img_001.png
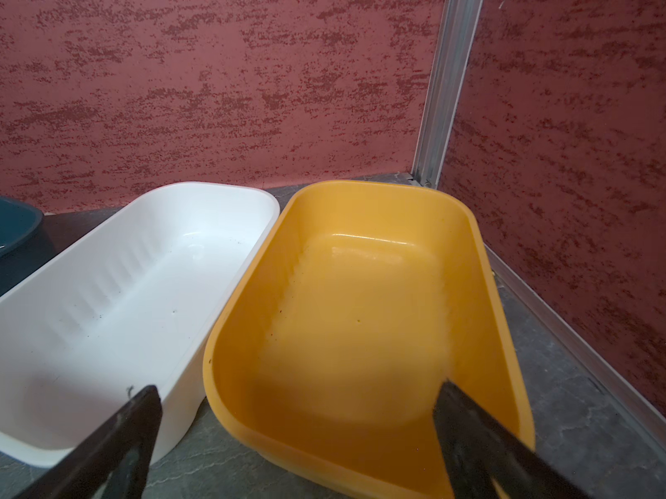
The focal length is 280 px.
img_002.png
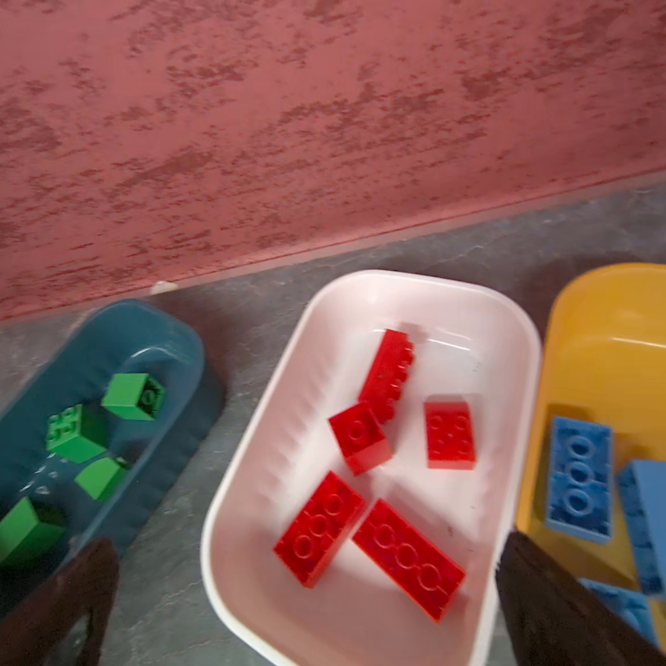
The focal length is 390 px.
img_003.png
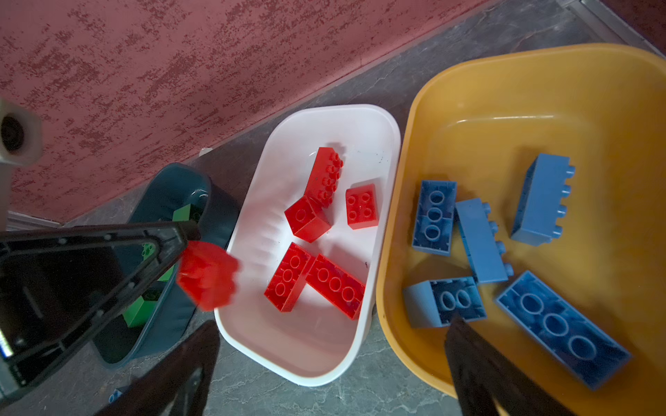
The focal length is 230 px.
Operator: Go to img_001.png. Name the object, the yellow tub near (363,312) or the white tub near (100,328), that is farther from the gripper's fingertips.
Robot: the white tub
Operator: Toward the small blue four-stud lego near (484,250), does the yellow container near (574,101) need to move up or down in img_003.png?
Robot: down
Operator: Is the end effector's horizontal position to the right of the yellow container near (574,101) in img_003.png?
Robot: no
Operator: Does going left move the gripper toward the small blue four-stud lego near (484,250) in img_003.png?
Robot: no
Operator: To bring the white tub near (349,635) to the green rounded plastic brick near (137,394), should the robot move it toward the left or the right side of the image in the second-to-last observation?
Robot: left
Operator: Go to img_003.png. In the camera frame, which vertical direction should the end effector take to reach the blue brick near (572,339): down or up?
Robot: down
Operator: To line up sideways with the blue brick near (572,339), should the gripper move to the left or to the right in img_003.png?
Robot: right
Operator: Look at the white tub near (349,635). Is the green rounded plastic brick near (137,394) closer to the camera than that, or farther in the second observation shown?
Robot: farther
